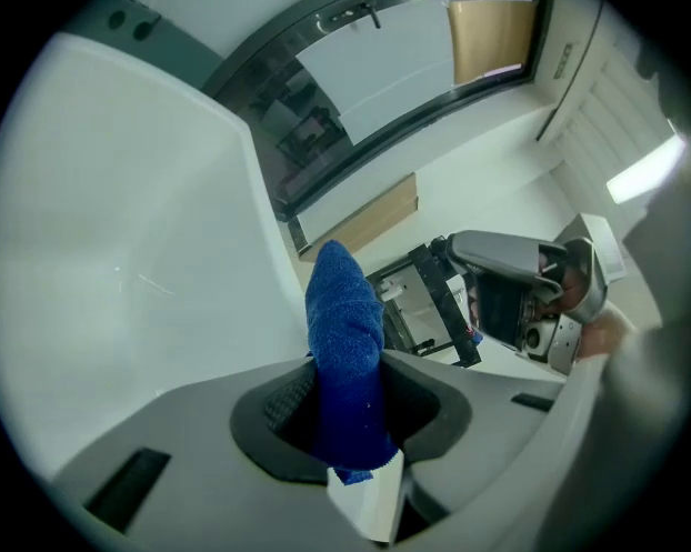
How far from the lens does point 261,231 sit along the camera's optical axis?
7.67 inches

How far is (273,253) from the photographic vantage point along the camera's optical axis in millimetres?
192

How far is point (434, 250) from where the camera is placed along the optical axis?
4.013ft

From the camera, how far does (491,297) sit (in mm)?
129

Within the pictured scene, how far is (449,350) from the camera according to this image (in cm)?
147.3

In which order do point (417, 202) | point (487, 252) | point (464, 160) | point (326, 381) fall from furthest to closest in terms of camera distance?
point (417, 202), point (464, 160), point (487, 252), point (326, 381)

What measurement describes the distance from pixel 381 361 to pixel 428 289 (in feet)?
3.970

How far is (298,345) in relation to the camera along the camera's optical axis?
0.558 ft

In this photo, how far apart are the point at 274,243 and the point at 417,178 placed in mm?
1113

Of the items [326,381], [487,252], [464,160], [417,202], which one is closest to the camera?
[326,381]

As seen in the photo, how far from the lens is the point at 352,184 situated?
1.061 metres

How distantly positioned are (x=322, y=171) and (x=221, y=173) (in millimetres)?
938

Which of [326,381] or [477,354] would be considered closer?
[326,381]

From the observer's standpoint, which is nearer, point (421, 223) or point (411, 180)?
point (411, 180)

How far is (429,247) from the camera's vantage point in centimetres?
130.5

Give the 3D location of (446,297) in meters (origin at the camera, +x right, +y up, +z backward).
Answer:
(0.725, -0.155, -1.102)

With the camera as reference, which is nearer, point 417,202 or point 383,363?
point 383,363

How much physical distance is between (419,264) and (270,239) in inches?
46.02

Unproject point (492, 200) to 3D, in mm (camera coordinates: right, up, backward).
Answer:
(1340, 686, -1153)

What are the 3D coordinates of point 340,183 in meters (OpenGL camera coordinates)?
(-0.036, 0.656, -1.100)

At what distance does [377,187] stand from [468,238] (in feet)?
3.344

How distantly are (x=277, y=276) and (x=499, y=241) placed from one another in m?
0.222

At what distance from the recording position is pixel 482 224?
124.7 centimetres
